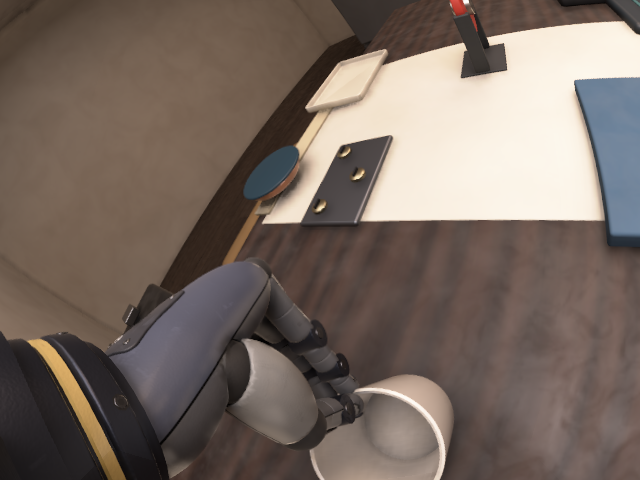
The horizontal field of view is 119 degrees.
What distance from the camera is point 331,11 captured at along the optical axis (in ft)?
12.46

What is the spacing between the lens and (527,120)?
32.4cm

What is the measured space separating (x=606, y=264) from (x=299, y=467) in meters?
0.35

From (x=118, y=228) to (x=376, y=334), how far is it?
9.337 feet

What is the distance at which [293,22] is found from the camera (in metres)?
3.84

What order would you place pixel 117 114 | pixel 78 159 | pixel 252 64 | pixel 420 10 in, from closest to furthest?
pixel 420 10, pixel 78 159, pixel 117 114, pixel 252 64

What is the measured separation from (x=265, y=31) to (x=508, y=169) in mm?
4320

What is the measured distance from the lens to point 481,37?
44.9cm

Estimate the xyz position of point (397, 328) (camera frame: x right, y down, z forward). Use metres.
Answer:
(0.076, 0.087, 0.288)

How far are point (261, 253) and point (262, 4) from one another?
14.692ft

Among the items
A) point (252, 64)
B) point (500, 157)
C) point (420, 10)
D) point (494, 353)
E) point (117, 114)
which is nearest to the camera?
point (494, 353)

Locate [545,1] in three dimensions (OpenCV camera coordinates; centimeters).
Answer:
(56.4, -59.7, 45.4)

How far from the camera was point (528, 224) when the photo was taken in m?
0.26

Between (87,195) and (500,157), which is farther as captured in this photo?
(87,195)

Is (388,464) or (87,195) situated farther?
(87,195)

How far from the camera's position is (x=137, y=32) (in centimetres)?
228.8

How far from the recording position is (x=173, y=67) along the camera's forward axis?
8.722 ft

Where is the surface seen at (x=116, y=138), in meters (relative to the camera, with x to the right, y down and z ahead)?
(-1.894, -0.945, 2.326)

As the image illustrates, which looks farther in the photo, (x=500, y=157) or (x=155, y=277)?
(x=155, y=277)

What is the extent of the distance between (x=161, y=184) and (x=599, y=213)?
3131 mm

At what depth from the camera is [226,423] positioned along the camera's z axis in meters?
0.34

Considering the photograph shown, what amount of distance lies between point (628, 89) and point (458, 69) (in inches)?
12.88

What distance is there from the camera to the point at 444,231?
0.32 metres
